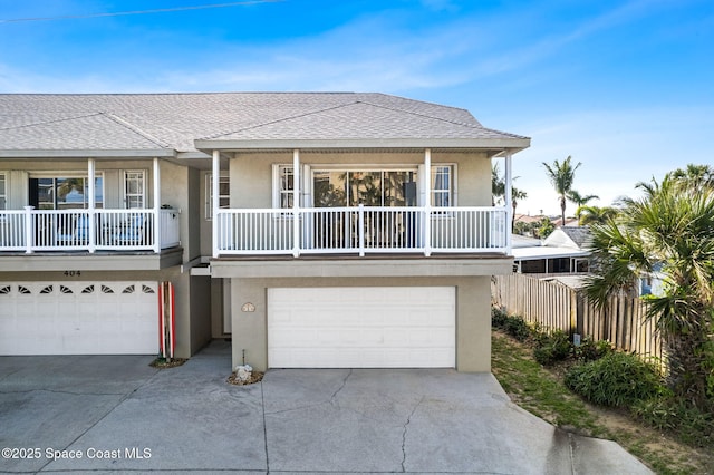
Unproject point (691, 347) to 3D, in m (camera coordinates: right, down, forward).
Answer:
(5.75, 1.89, 6.87)

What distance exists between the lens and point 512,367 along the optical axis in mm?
9914

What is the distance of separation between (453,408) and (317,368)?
3493 mm

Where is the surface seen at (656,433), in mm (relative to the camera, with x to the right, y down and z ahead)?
(4948, 3234, 6590)

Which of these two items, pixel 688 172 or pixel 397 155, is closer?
pixel 397 155

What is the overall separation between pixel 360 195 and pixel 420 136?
2341 millimetres

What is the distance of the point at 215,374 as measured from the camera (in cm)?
948

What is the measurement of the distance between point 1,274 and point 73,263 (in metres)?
3.09

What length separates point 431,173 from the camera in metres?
9.92

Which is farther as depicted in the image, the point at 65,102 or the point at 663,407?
the point at 65,102

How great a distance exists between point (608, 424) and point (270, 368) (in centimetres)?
707

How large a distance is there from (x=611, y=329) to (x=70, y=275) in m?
13.6

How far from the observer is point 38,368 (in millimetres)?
9812

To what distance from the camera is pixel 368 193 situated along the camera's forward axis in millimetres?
10180

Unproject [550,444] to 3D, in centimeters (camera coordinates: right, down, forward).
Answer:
(313, 335, 645)

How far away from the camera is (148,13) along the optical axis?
1377 centimetres

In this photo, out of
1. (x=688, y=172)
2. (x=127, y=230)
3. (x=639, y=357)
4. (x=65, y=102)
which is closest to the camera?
(x=639, y=357)

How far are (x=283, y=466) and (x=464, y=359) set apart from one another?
523 cm

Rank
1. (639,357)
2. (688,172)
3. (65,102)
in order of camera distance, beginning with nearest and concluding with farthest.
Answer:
1. (639,357)
2. (65,102)
3. (688,172)

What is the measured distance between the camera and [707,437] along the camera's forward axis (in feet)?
20.4

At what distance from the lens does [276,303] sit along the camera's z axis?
970cm

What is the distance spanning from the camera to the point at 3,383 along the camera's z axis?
29.3 ft

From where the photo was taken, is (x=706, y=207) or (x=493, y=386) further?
(x=493, y=386)
